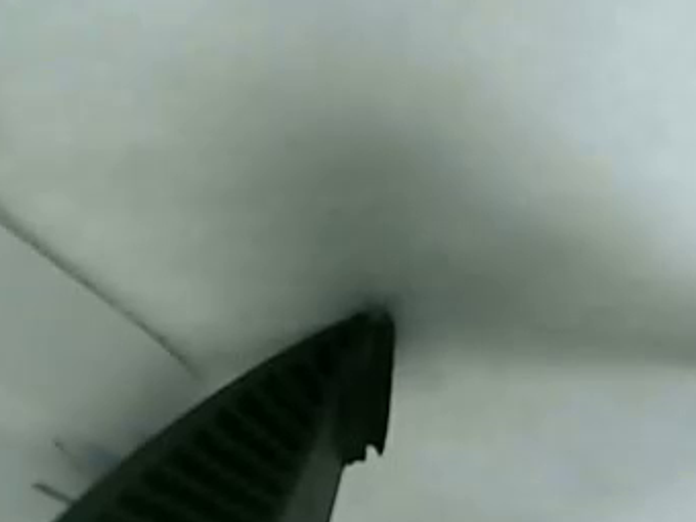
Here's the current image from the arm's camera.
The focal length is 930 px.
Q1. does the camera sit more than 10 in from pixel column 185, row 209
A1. no

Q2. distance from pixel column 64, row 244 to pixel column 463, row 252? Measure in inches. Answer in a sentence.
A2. The distance is about 2.1 in.

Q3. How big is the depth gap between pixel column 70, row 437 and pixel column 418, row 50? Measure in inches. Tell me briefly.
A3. Looks like 1.0 in.

